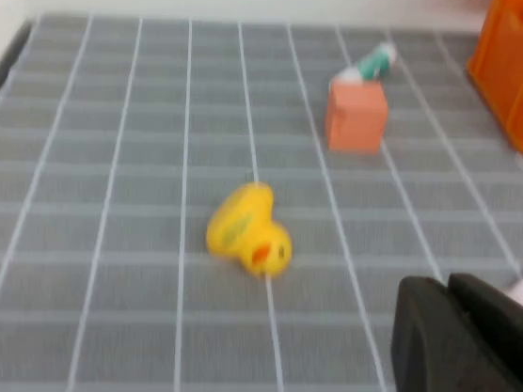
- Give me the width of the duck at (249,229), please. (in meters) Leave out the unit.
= 0.042
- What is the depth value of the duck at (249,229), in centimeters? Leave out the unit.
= 30.7
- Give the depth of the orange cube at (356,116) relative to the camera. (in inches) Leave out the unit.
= 15.7
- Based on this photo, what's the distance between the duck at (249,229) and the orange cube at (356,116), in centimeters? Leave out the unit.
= 14.2
